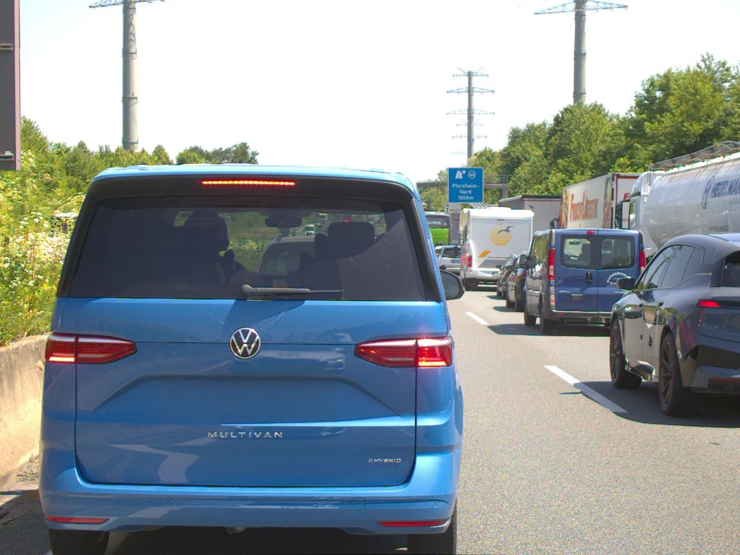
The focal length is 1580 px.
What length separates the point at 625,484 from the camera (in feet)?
33.9

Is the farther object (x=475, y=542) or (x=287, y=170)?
(x=475, y=542)

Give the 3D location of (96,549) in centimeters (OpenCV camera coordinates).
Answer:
(-116, 114, 672)

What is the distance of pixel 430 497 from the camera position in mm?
6657

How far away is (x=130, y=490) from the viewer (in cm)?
670

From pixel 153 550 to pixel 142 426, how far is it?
0.58 metres

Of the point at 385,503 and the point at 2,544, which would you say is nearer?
the point at 385,503

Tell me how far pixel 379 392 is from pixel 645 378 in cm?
1079

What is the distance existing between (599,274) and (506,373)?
9.43 m

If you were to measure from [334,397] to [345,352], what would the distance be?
21 centimetres

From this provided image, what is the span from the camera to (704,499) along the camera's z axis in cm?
974

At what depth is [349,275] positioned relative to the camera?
6.82 m

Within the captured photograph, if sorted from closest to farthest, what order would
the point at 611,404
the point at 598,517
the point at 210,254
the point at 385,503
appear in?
1. the point at 385,503
2. the point at 210,254
3. the point at 598,517
4. the point at 611,404

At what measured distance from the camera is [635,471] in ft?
35.5

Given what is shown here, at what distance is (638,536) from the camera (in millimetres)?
8449

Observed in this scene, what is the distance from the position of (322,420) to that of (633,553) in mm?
2105

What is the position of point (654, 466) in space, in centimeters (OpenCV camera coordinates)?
(200, 132, 1115)

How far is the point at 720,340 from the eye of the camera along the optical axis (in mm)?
13523

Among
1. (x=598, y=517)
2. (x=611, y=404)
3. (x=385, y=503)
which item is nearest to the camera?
(x=385, y=503)

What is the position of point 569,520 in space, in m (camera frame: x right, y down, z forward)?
(1.13, 1.36, 8.95)

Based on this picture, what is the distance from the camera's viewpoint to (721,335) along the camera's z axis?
13539 millimetres

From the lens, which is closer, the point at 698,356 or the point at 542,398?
the point at 698,356

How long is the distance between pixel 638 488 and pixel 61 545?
4161mm
